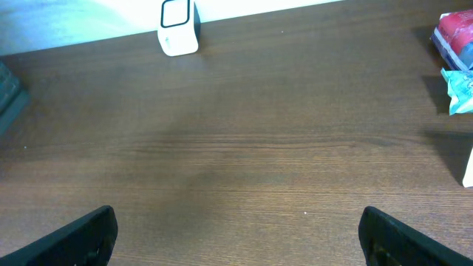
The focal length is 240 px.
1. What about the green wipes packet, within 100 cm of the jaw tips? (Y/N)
Y
